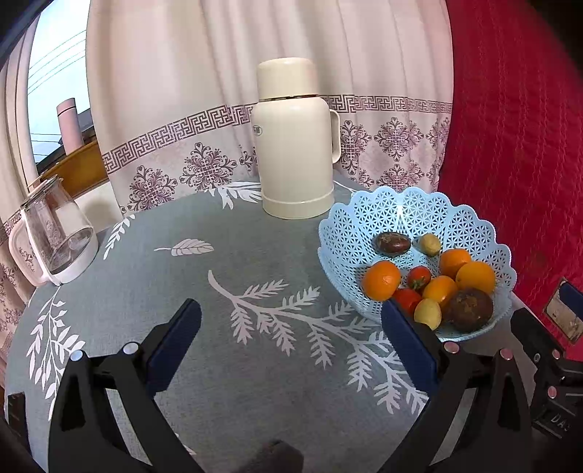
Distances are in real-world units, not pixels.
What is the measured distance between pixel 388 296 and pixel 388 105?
0.64 meters

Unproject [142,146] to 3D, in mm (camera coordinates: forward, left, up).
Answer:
(414, 347, 217)

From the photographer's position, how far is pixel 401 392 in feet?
0.41

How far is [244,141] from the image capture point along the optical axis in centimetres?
50.9

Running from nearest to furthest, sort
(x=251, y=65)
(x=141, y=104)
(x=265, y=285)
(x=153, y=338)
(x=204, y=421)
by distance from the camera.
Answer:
(x=153, y=338) → (x=204, y=421) → (x=265, y=285) → (x=141, y=104) → (x=251, y=65)

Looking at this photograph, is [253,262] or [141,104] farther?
[141,104]

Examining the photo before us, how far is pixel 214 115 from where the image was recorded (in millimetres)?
428

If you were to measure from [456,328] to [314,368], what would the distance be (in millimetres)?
118

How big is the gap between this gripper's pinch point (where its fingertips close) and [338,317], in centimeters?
9.0

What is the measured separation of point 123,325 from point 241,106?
0.51m

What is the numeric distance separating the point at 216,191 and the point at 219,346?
1.139 ft

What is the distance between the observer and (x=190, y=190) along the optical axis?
0.52m

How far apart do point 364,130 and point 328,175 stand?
1.387 feet

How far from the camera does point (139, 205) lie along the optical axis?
17.72 inches

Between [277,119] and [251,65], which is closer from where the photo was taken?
[277,119]

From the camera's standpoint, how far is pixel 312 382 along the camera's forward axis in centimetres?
14.8

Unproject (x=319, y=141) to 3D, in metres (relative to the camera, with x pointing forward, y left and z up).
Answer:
(0.301, -0.044, 0.140)

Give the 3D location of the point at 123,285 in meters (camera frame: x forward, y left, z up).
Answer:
(0.252, 0.238, -0.068)

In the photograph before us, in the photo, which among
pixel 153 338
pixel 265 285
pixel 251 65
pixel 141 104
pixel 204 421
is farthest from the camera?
pixel 251 65

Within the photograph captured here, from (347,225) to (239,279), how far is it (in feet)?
0.46

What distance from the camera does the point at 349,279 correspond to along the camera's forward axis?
8.19 inches

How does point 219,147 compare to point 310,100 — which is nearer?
point 310,100

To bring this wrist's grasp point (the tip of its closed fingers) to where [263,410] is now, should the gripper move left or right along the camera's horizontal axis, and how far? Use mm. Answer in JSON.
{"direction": "left", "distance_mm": 19}

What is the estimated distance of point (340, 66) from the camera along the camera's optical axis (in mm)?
422

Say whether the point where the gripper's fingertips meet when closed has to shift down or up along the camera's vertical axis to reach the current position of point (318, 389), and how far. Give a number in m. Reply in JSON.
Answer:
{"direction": "down", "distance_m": 0.081}

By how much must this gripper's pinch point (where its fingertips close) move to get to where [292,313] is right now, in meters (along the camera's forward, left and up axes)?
(0.076, -0.003, -0.037)

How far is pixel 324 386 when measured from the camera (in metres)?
0.14
